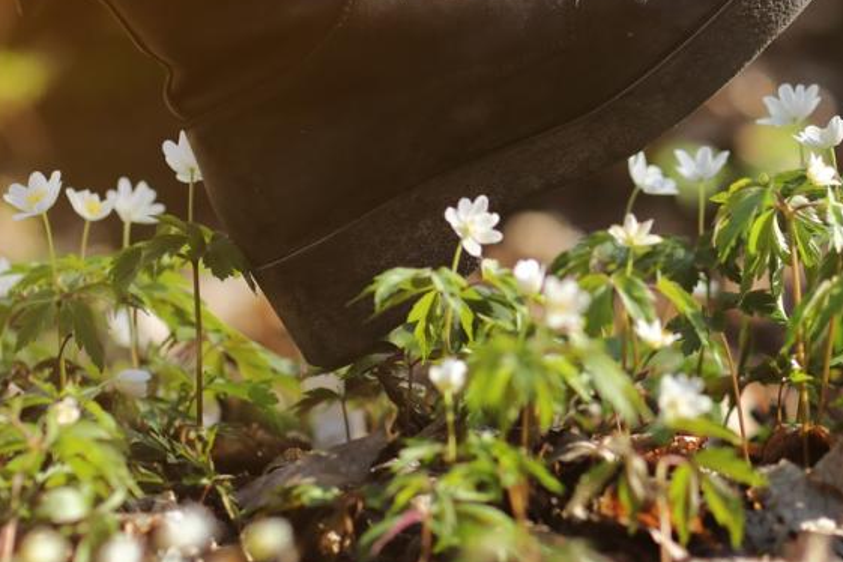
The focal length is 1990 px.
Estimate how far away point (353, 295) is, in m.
0.742
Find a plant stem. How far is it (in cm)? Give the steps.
Pixel: (197, 317)
Opposite edges: (191, 182), (200, 429)
Apparent span = √((200 - 191)² + (429 - 182)²) = 247 px
True span ≈ 8.7 cm
Distance = focal length × true span / apparent span = 1990 × 8.7 / 247 = 70.1 cm
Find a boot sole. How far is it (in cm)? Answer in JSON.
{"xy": [543, 154], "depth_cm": 77.2}
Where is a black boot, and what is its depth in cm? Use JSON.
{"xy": [427, 60], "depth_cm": 75.9}
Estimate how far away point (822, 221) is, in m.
0.673
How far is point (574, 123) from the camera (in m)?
0.776
